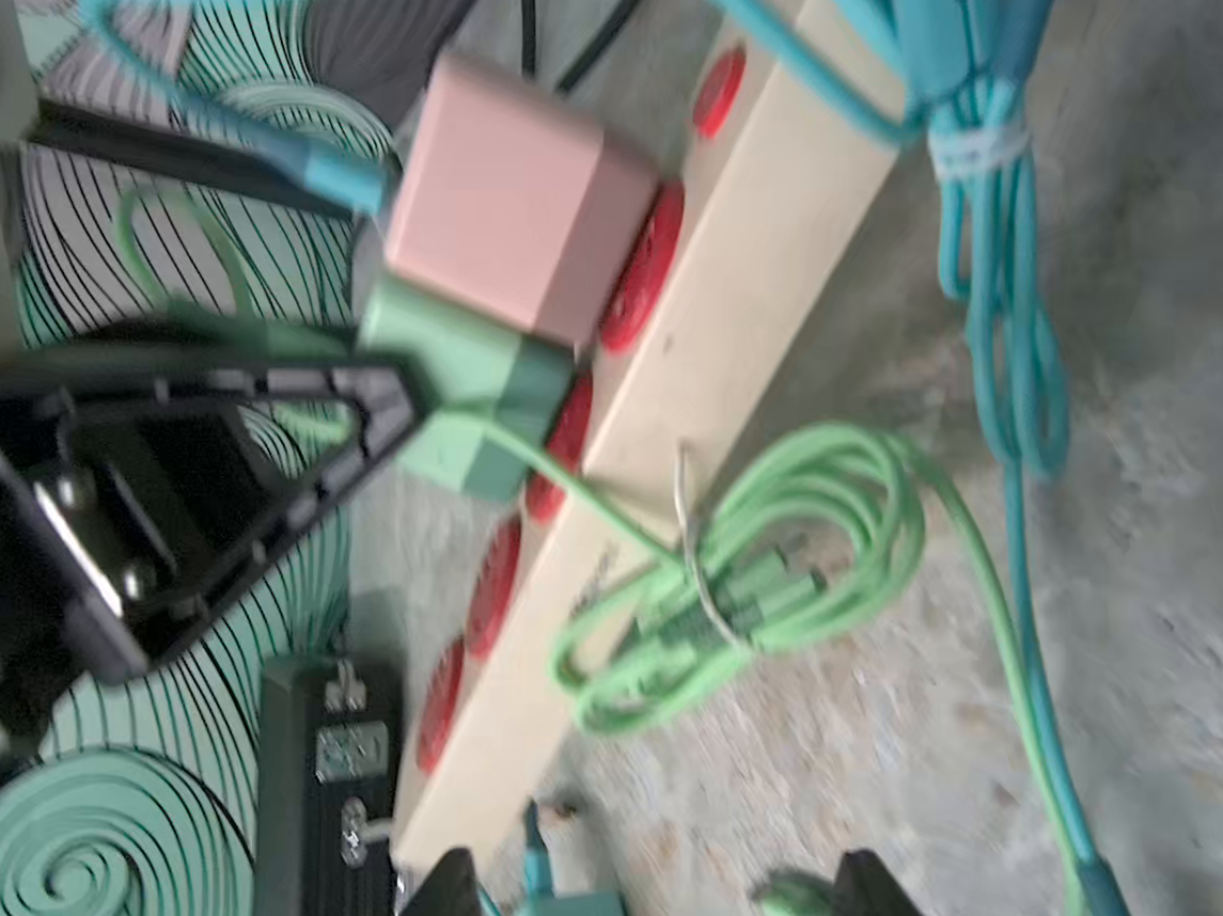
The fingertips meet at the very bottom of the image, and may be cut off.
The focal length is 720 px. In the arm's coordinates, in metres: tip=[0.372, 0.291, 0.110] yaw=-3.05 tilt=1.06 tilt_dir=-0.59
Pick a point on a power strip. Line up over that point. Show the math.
Power strip: at (781, 175)
Where the gripper would land: (1043, 770)
Gap right in the image ≈ -0.006 m
Gap up in the image ≈ 0.106 m
Image right, in the arm's axes = (cos(yaw), sin(yaw)) = (cos(-3.05), sin(-3.05)) = (-0.996, -0.091)
Image up, in the arm's axes = (-sin(yaw), cos(yaw)) = (0.091, -0.996)
Move = gap right · image right + gap up · image up = -0.006 · (-0.996, -0.091) + 0.106 · (0.091, -0.996) = (0.016, -0.105) m
Target = tip + move = (0.372, 0.291) + (0.016, -0.105) = (0.388, 0.186) m
Length of the move = √(0.016² + (-0.105)²) = 0.106 m
Already lined up (within 0.02 m)? 0.106 ≥ 0.02, so no
